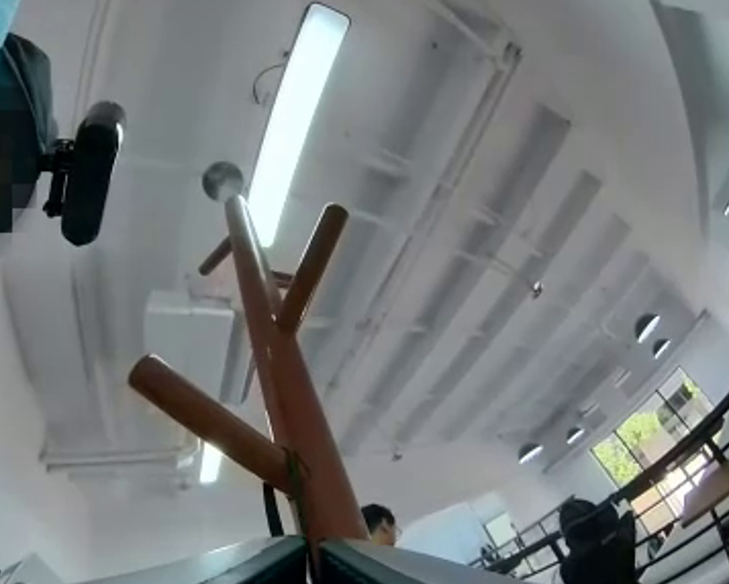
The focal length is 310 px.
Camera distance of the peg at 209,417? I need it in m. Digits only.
0.108

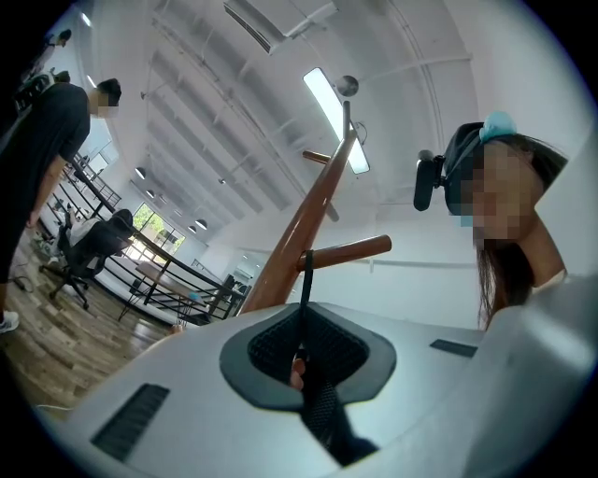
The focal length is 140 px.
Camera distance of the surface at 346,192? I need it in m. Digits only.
2.440

